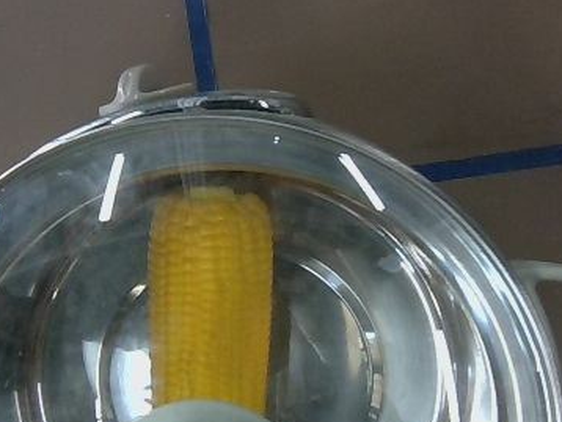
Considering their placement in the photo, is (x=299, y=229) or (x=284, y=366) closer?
(x=299, y=229)

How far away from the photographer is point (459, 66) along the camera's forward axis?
0.37 meters

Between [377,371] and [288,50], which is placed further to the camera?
[288,50]

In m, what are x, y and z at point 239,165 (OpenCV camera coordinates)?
(-0.014, -0.016, 0.254)

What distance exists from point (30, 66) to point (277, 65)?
125 mm

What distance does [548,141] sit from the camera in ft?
1.21

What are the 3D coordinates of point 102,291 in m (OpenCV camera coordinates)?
(-0.078, 0.035, 0.317)

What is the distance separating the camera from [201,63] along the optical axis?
0.37m

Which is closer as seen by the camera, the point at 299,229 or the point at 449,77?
the point at 299,229

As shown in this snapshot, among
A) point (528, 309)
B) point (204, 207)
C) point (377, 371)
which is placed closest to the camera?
point (528, 309)

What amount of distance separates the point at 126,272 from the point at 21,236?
0.221 feet

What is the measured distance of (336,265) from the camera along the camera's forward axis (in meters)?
0.34

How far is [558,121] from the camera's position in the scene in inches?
14.44

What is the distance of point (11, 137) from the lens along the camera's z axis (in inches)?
14.86

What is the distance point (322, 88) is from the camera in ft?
1.21

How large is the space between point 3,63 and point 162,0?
3.43 inches

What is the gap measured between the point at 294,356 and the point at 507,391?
0.12 metres

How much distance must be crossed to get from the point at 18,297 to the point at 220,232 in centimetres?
8.0

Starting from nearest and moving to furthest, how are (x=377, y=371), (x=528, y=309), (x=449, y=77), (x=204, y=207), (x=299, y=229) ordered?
(x=528, y=309) → (x=204, y=207) → (x=299, y=229) → (x=377, y=371) → (x=449, y=77)

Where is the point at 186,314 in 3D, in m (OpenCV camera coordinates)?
(-0.038, 0.041, 0.287)

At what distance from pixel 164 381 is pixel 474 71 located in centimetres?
21.4

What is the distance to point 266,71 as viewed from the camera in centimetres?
37.0

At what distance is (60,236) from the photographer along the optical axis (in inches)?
10.50
